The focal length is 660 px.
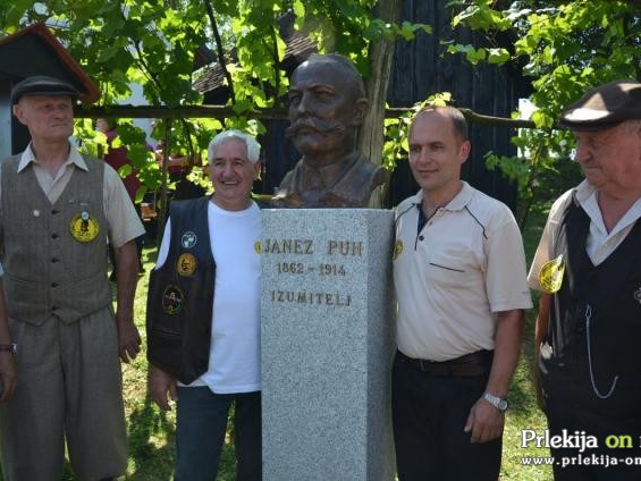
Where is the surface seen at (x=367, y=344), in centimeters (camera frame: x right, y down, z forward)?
(19, 43, 276)

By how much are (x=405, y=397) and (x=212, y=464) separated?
903 mm

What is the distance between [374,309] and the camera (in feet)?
9.22

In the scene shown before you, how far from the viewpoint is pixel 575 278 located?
232 centimetres

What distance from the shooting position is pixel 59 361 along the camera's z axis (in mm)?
3148

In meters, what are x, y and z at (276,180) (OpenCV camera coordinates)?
(-0.72, -0.97, 10.83)

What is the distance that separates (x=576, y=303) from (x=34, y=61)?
2.85 metres

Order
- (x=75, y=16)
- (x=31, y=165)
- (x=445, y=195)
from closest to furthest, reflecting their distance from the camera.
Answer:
(x=445, y=195) < (x=31, y=165) < (x=75, y=16)

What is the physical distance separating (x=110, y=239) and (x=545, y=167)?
5178mm

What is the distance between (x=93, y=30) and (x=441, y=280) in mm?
3406

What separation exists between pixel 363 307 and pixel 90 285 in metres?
1.34

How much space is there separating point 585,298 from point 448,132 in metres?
0.83

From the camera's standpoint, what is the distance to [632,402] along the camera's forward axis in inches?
86.2

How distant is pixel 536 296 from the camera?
322 inches

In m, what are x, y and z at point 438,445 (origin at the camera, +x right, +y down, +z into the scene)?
(0.47, 0.82, 2.66)

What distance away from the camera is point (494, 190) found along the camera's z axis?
12.6 metres

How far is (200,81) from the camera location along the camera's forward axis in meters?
13.0

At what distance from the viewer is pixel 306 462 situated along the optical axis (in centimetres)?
290

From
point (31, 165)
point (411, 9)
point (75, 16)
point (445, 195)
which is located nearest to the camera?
point (445, 195)

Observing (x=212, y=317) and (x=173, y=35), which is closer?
(x=212, y=317)

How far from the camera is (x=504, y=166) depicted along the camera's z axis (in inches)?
270

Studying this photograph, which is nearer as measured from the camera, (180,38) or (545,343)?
(545,343)

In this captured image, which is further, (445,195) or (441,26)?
(441,26)
